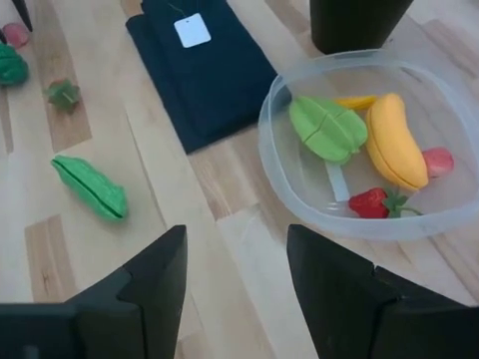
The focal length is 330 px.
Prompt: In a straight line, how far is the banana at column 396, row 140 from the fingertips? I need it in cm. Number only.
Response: 23.0

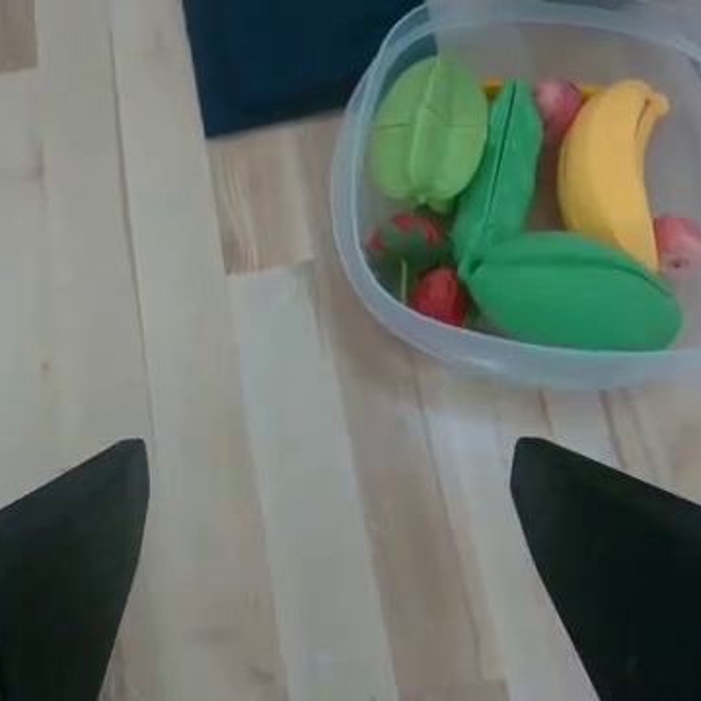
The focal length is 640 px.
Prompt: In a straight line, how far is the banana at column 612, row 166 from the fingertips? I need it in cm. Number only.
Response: 23.2

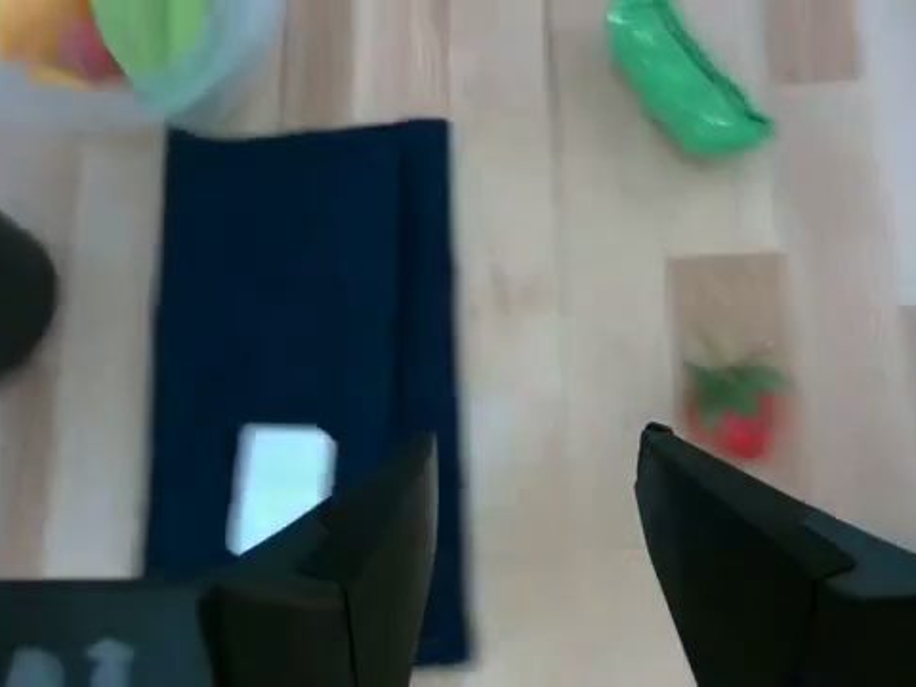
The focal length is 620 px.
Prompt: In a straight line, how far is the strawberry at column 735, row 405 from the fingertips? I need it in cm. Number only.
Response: 13.2

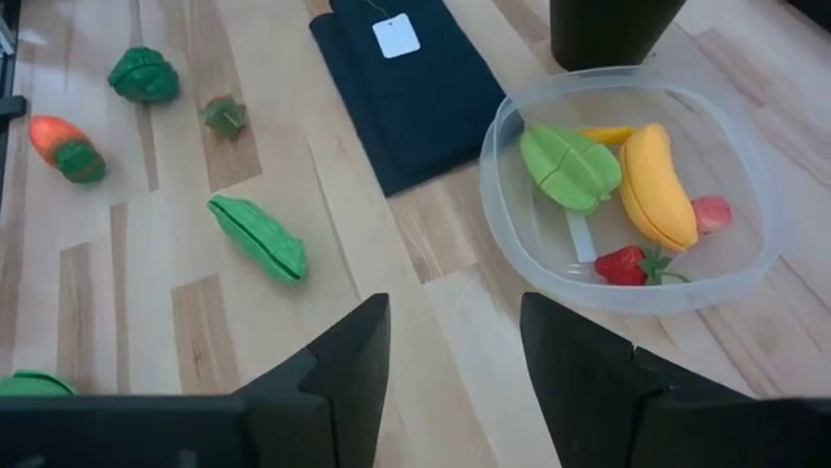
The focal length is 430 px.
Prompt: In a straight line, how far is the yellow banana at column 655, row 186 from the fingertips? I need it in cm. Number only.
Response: 22.7

